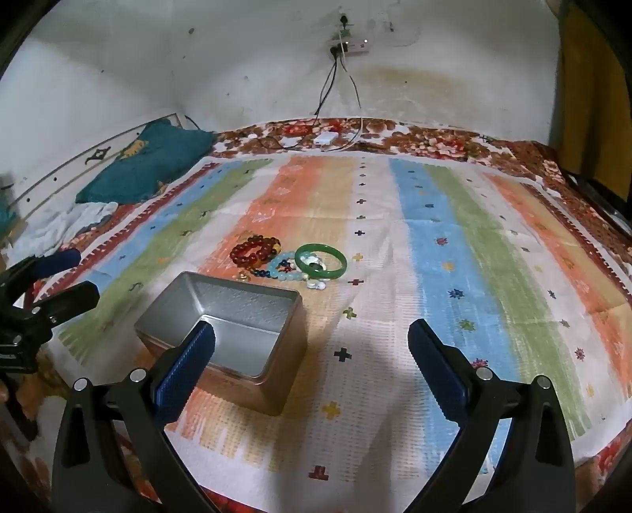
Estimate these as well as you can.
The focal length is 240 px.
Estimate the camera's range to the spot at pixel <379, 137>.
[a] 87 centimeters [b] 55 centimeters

[a] 87 centimeters

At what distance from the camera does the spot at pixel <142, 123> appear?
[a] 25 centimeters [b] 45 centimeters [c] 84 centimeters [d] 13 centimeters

[c] 84 centimeters

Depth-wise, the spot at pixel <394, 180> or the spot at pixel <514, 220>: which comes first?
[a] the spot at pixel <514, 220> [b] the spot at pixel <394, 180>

[a] the spot at pixel <514, 220>

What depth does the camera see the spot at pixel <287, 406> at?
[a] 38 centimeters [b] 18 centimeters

[b] 18 centimeters

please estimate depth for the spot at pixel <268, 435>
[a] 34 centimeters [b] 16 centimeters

[b] 16 centimeters

